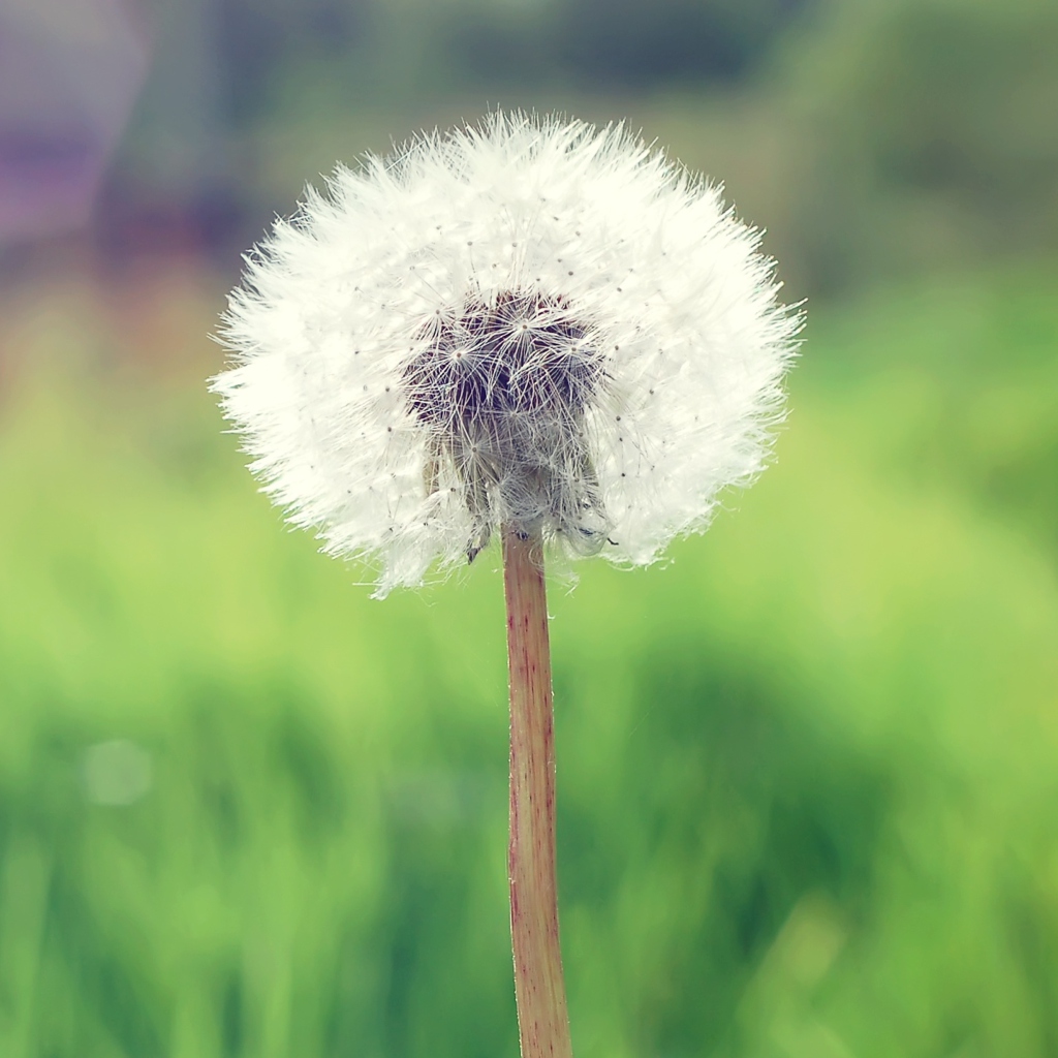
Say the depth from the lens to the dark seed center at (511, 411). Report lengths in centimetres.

Maybe 10.4 cm.

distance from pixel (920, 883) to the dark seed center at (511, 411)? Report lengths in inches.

About 2.7 in.

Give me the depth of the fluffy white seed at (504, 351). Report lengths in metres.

I'd say 0.103 m.

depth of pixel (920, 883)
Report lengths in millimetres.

It's 139 mm away.

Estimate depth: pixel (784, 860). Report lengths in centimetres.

Roughly 14.0 cm.

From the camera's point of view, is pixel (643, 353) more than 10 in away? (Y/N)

N

